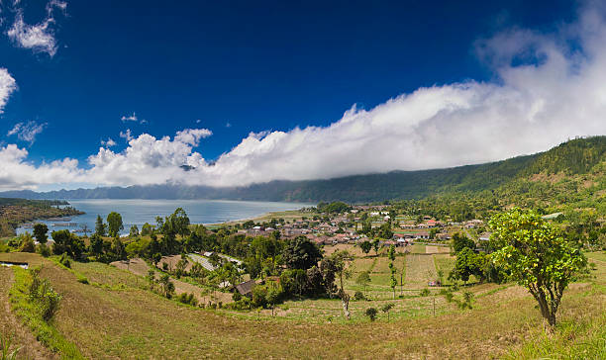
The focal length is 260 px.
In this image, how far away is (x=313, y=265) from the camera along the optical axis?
40.6 metres

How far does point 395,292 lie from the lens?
129 ft

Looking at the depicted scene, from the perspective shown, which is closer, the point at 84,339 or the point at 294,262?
the point at 84,339

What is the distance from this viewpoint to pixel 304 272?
120 feet

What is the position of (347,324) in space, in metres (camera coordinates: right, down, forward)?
(3.59, 11.80, 21.14)

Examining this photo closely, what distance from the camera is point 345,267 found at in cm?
5672

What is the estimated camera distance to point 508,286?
29125 mm

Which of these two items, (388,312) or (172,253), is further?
(172,253)

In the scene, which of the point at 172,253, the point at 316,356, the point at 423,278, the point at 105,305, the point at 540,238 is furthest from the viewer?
the point at 172,253

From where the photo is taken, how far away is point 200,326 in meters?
21.1

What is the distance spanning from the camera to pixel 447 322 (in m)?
17.2

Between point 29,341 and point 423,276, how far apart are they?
174 feet

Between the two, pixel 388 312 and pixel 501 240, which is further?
pixel 388 312

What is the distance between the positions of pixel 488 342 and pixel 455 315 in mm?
10764

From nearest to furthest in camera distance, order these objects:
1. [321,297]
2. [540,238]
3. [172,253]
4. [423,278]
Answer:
1. [540,238]
2. [321,297]
3. [423,278]
4. [172,253]

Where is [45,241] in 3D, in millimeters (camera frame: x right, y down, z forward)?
(-55938, 13421, 56344)

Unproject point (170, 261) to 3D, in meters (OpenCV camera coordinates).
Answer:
(-29.62, 18.31, 58.22)

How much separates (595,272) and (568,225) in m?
59.3

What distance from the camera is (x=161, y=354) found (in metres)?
14.3

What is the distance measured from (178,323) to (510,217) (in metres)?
23.6

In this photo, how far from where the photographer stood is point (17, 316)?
44.7 ft

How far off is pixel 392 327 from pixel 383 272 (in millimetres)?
37817

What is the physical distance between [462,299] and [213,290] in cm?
3263
